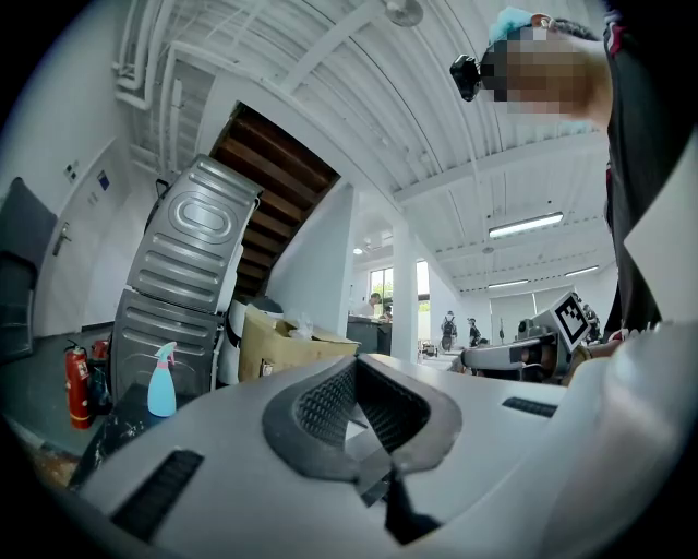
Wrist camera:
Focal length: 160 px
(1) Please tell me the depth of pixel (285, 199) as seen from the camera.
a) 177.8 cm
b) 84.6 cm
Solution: a) 177.8 cm
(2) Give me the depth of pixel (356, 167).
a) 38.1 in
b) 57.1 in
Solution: b) 57.1 in
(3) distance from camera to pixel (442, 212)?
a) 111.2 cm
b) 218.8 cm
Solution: b) 218.8 cm
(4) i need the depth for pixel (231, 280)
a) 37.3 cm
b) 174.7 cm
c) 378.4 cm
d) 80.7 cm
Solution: d) 80.7 cm
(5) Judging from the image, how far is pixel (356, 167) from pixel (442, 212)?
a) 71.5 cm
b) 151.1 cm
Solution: b) 151.1 cm
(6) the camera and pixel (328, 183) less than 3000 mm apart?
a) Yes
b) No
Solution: a) Yes
